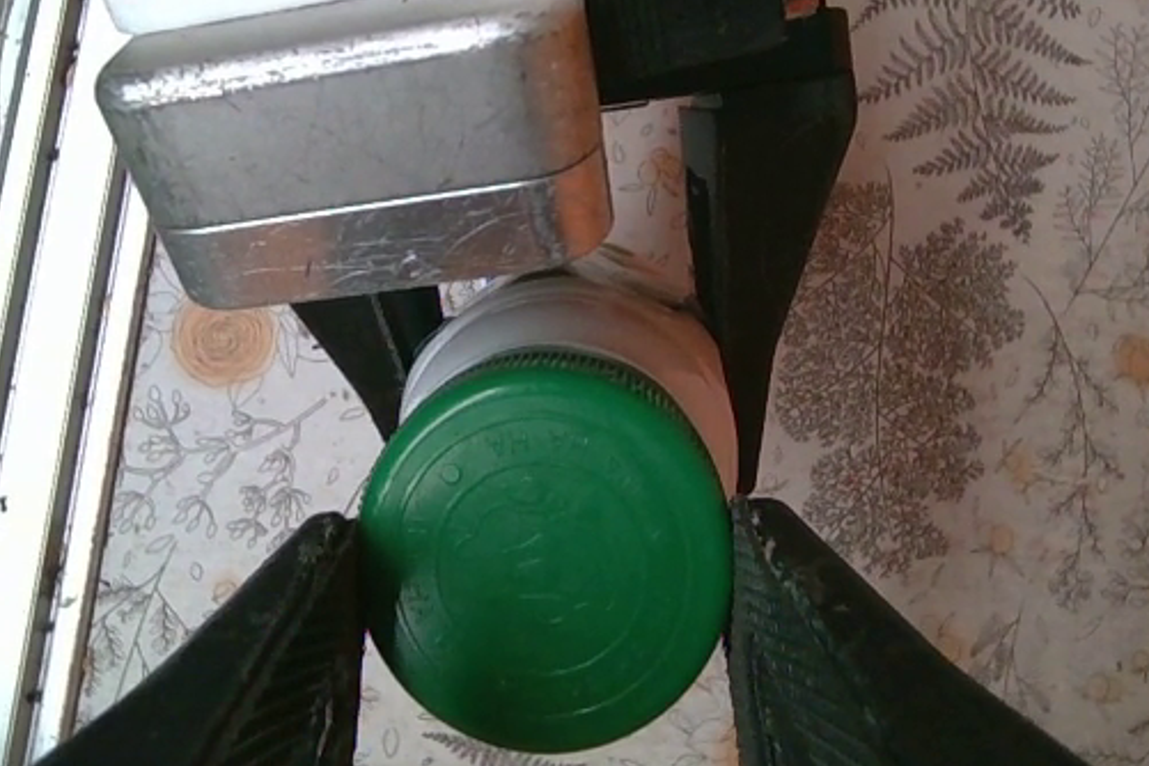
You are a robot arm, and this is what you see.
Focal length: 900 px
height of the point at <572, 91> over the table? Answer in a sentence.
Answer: The point at <572, 91> is 0.278 metres above the table.
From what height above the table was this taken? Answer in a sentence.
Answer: The lens's height over the table is 0.347 metres.
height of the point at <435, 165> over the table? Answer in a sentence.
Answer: Relative to the table, the height of the point at <435, 165> is 0.276 metres.
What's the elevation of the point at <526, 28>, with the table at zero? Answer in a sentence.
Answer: Relative to the table, the height of the point at <526, 28> is 0.282 metres.
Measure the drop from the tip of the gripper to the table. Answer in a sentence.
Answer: To bring its tips level with the table, the hand must descend 0.248 metres.
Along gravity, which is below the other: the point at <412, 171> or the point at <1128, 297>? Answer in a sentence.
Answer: Of the point at <412, 171> and the point at <1128, 297>, the point at <1128, 297> is lower.
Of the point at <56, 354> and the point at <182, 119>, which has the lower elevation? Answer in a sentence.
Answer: Of the point at <56, 354> and the point at <182, 119>, the point at <56, 354> is lower.
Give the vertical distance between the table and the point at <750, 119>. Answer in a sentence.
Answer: Relative to the table, the height of the point at <750, 119> is 0.221 metres.
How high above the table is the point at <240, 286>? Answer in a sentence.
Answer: The point at <240, 286> is 0.267 metres above the table.
